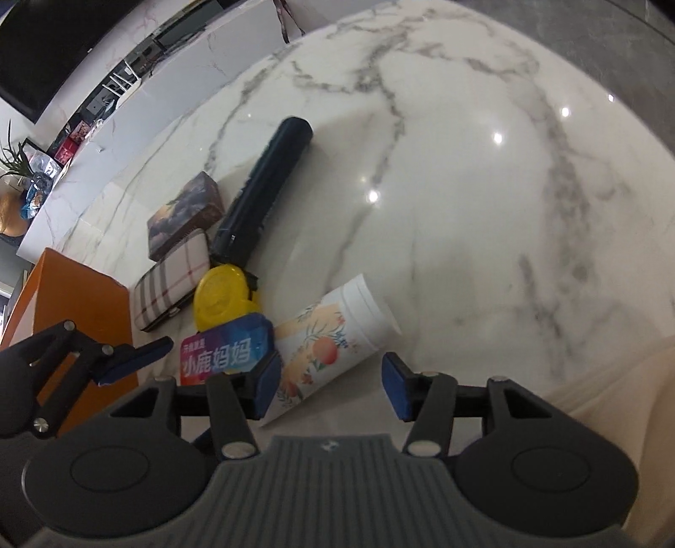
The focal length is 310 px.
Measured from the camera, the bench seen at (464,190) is 19.5cm away.
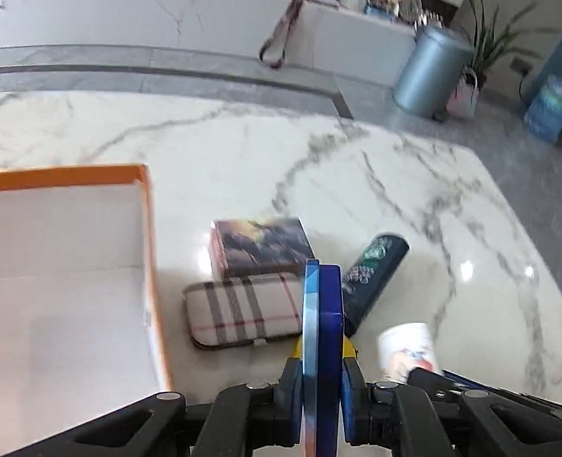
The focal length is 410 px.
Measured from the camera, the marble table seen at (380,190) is 52.4cm away.
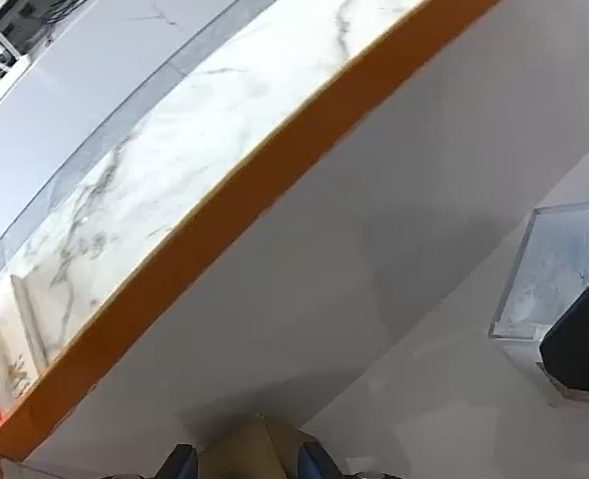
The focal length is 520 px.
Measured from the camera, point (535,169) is 20.4cm away.
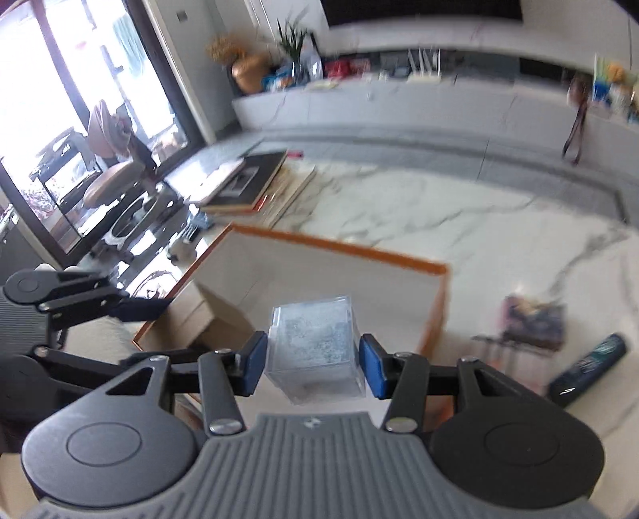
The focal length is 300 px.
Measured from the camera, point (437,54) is 132.2cm away.
